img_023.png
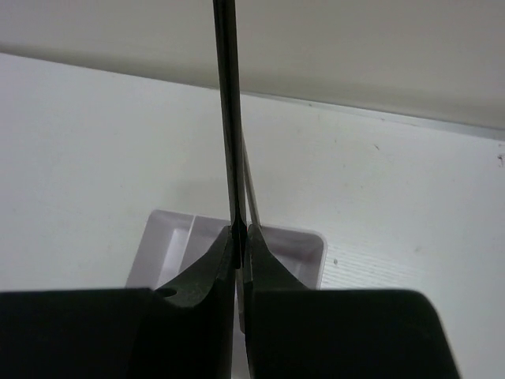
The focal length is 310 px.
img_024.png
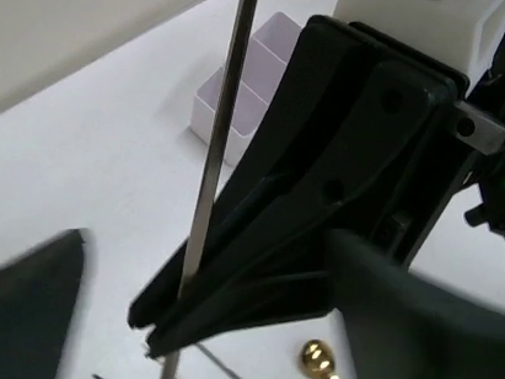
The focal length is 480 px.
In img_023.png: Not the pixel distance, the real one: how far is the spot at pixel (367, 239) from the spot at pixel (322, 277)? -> about 61 millimetres
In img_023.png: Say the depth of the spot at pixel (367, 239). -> about 318 millimetres
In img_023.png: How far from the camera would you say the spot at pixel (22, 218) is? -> about 354 millimetres
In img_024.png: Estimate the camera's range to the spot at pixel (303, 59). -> about 167 millimetres
